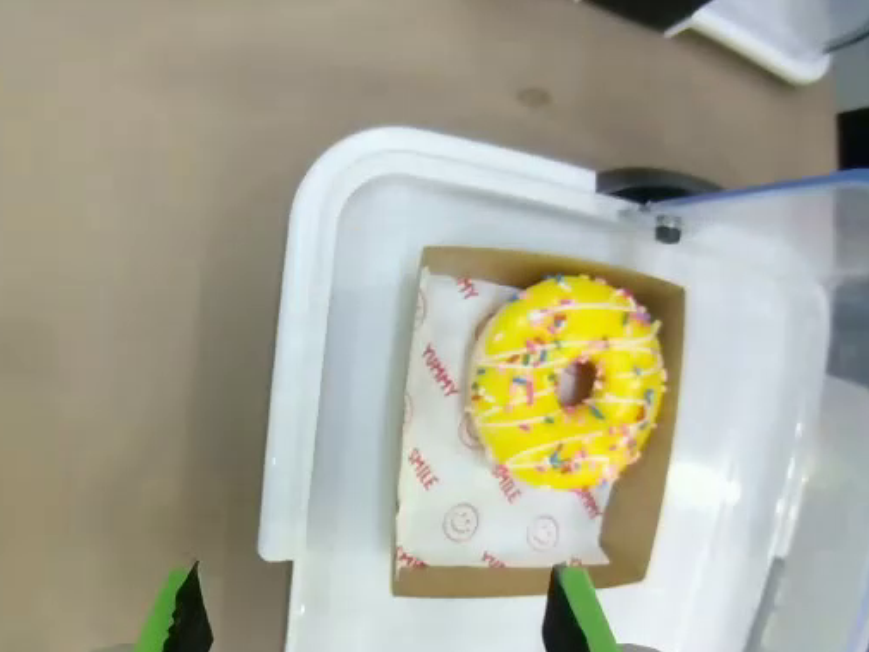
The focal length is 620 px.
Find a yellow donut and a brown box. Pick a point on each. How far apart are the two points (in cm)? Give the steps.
Yellow donut: at (573, 319), depth ≈ 24.0 cm
Brown box: at (630, 520), depth ≈ 28.0 cm
Difference across the image ≈ 10.1 cm
Depth difference = 28.0 - 24.0 = 4.0 cm
Straight-line distance = sqrt(difference across the image^2 + depth difference^2) = sqrt(10.1^2 + 4.0^2) = 10.9 cm
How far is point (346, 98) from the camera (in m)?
0.249
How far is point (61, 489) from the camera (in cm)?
25.1
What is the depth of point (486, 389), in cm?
24.5
